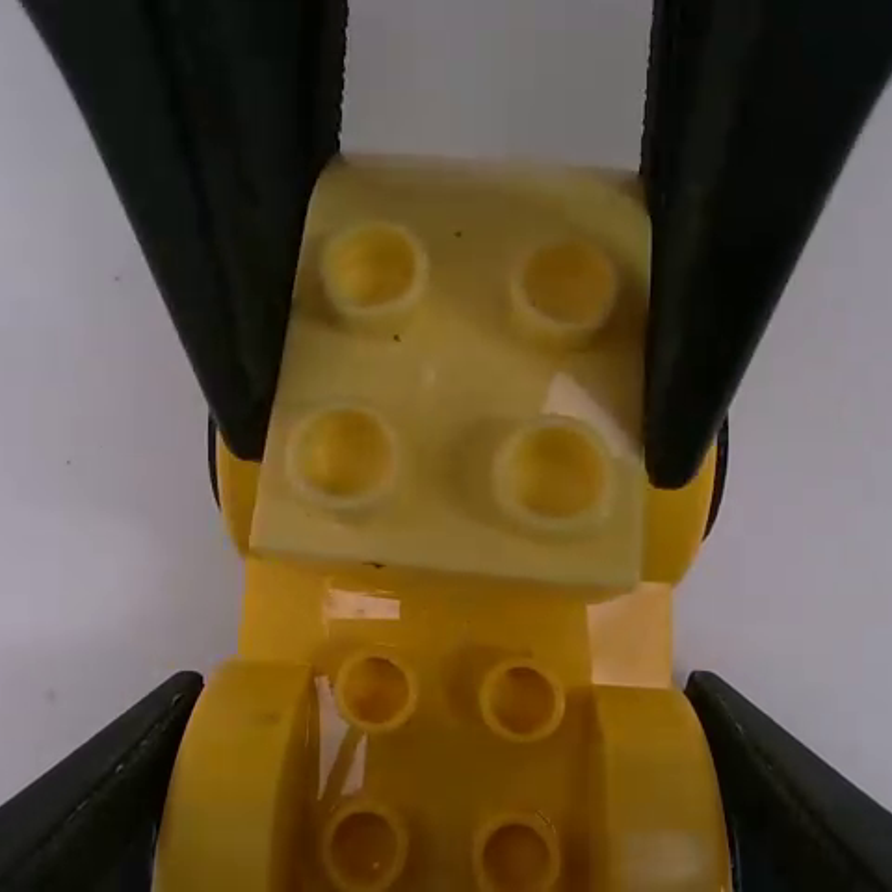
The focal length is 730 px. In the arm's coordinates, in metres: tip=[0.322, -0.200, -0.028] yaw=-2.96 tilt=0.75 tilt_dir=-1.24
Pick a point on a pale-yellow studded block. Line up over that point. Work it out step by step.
Pale-yellow studded block: pixel (456, 428)
Spot straight below the gripper: (435, 716)
Error right in the image ≈ 0.006 m
Error up in the image ≈ 0.027 m
Image right, in the arm's axes = (cos(yaw), sin(yaw)) = (cos(-2.96), sin(-2.96)) = (-0.984, -0.181)
Image up, in the arm's axes = (-sin(yaw), cos(yaw)) = (0.181, -0.984)
Move = error right · image right + error up · image up = 0.006 · (-0.984, -0.181) + 0.027 · (0.181, -0.984) = (-0.001, -0.028) m
Target = tip + move = (0.322, -0.200) + (-0.001, -0.028) = (0.321, -0.228) m
Distance to move = √((-0.001)² + (-0.028)²) = 0.028 m
Lined up before the move (within 0.02 m)? 0.028 ≥ 0.02, so no
